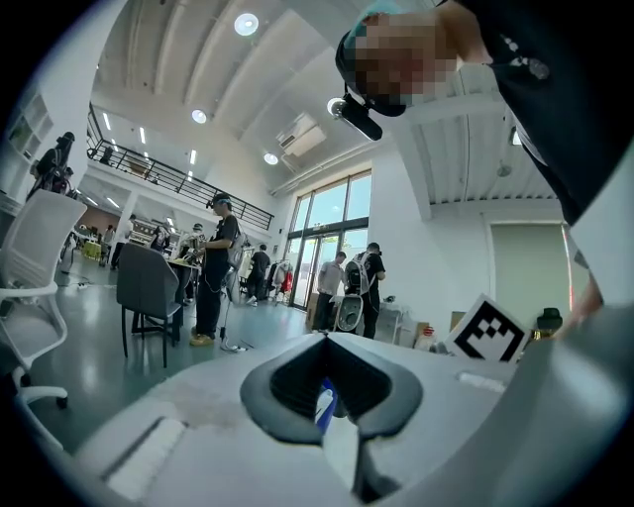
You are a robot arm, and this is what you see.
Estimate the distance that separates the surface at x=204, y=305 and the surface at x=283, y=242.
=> About 4.06 m.
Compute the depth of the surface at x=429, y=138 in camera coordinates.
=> About 1.16 m.
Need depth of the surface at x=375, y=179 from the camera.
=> About 3.20 m.
